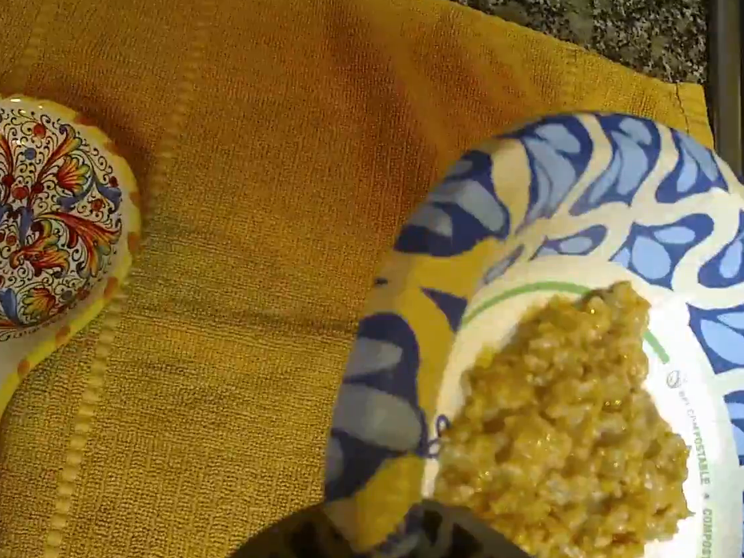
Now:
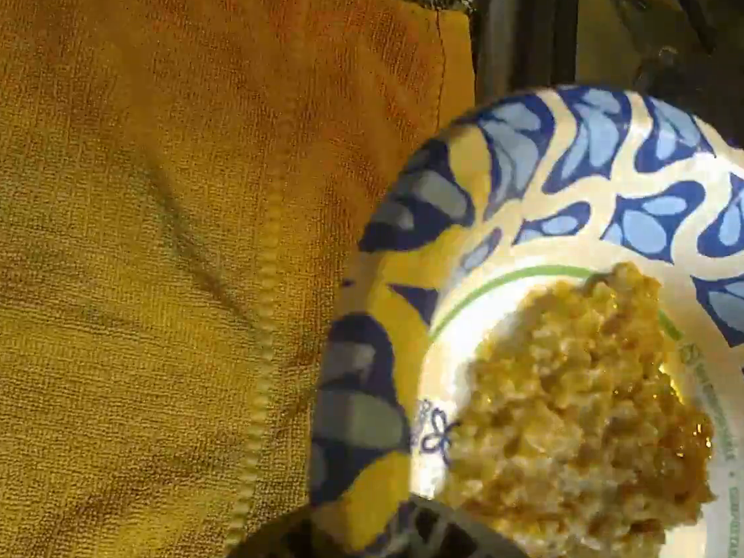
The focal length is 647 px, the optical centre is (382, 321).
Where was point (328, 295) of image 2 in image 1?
hidden
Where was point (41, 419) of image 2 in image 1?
hidden
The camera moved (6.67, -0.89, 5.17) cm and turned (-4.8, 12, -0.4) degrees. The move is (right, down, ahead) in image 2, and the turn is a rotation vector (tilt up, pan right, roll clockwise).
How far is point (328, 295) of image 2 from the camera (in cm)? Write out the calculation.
In image 1: hidden, so can't triangulate
Depth ≈ 27.5 cm
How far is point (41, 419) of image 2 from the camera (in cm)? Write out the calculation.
In image 1: hidden, so can't triangulate
Depth ≈ 22.1 cm
